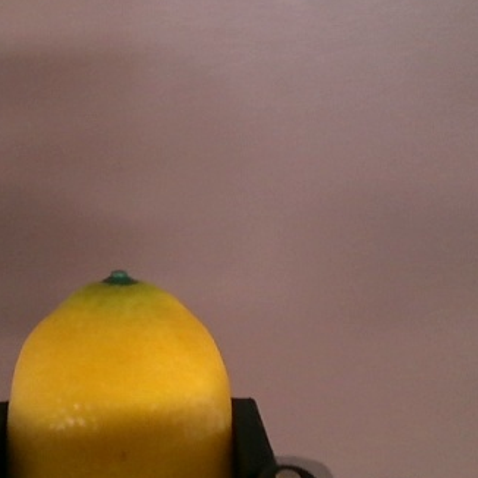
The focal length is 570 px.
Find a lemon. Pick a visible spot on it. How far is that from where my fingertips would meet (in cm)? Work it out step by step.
Where the fingertips would meet: at (121, 424), depth ≈ 16.4 cm
Lemon: at (120, 446), depth ≈ 12.0 cm
Ahead = object depth - fingertip depth = 12.0 - 16.4 = -4.4 cm
Right of the fingertips ≈ 0.3 cm
Down from the fingertips ≈ -1.1 cm
Total distance = sqrt(ahead^2 + right^2 + down^2) = sqrt((-4.4)^2 + 0.3^2 + (-1.1)^2) = 4.5 cm
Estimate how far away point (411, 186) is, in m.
0.325
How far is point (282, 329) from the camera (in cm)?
35.3
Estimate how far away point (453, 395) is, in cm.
36.9
